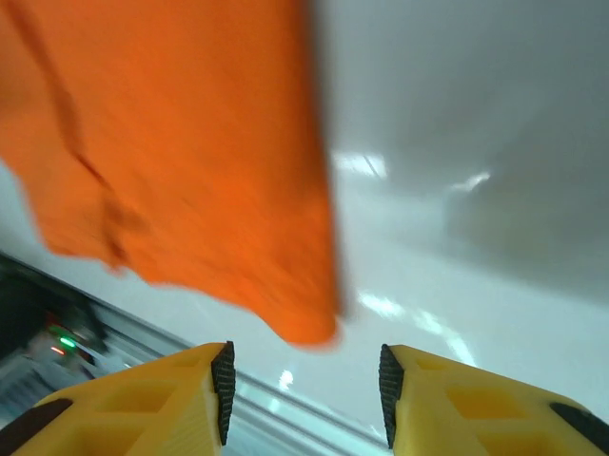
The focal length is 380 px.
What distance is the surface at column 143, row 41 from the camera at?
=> About 12.6 cm.
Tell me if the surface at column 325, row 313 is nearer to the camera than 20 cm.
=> Yes.
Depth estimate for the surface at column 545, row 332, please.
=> About 10.6 cm.
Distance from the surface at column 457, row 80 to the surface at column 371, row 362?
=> About 11.5 cm.
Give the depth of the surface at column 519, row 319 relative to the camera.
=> About 10.8 cm.
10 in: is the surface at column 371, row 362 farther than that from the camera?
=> No.
